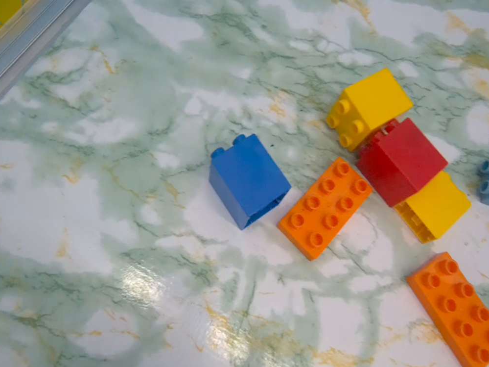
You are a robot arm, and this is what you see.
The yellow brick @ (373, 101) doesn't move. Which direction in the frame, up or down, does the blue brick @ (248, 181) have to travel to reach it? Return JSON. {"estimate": "up"}
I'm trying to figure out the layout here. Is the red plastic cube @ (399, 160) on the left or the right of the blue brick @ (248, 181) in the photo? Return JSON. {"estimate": "right"}
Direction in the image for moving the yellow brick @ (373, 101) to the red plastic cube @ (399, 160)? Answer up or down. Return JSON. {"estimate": "down"}
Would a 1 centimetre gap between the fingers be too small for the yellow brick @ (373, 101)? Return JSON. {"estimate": true}
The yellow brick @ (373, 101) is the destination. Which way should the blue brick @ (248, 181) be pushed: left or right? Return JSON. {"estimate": "right"}
